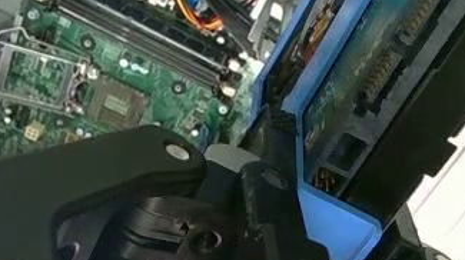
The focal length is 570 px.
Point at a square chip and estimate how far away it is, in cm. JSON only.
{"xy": [118, 107], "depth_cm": 45.9}
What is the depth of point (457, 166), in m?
0.498
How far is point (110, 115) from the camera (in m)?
0.461
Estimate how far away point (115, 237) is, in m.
0.107
